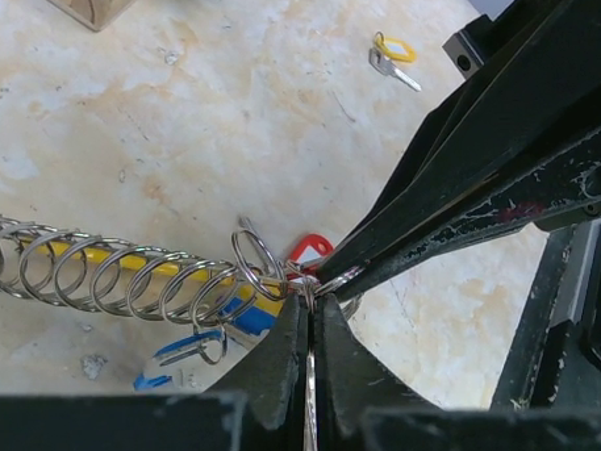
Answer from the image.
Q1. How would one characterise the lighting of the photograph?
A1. Bright and fairly even.

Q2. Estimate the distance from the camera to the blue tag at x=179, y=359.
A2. 0.201 metres.

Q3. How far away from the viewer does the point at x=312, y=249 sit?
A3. 0.270 metres.

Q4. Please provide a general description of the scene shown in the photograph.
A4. Dark gripper fingers extend over a pale, mottled surface and meet near a cluster of metal rings. A coiled silvery wire surrounding a yellow strip runs in from the left, and coloured items lie near the point of contact. Further away, a small metal key with a yellow tag rests on the surface.

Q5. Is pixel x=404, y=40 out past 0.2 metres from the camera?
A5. Yes

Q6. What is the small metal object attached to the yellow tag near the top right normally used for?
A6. It is a key, which is normally used to open and close a lock.

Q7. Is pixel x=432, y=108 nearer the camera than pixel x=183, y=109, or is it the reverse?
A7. Closer: pixel x=183, y=109

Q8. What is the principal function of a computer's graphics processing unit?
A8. It performs many calculations in parallel, principally to render images and video.

